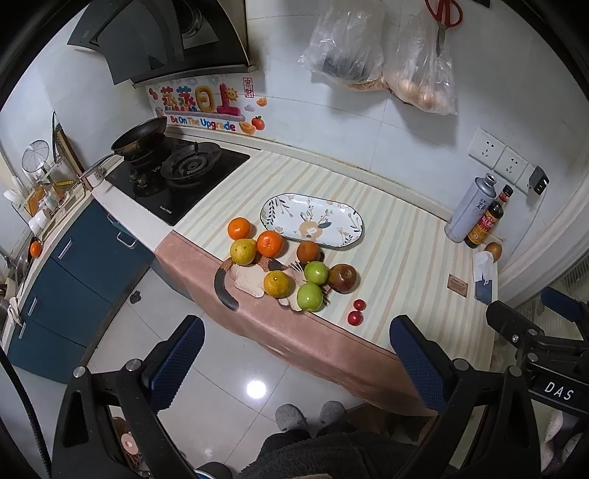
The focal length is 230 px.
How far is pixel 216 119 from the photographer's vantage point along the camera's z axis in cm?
83.4

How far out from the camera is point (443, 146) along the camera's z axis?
485mm

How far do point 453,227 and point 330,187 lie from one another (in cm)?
42.0

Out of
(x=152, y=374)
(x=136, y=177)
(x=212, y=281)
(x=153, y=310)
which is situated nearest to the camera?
(x=152, y=374)

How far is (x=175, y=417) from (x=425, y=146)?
1668 millimetres

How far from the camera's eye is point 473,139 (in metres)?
0.409

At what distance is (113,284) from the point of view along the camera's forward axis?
1132mm

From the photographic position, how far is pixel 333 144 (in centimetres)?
68.7

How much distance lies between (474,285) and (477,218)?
0.650ft

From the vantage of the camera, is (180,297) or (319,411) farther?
(180,297)

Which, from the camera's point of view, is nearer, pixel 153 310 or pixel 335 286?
pixel 335 286

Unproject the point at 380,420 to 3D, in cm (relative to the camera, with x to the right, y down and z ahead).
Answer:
(39.8, 80.0, 79.0)

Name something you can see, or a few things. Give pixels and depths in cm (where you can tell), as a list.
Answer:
- pan [140, 138]
- dark red apple [342, 278]: 47.7 cm
- cat-shaped mat [247, 282]: 52.8 cm
- empty oval patterned plate [342, 221]: 62.2 cm

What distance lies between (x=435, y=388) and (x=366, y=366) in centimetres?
41.3

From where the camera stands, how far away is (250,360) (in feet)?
3.660

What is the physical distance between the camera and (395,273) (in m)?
0.541

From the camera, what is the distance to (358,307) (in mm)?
477

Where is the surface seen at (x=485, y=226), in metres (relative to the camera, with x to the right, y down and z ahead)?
(0.570, -0.071, 0.501)
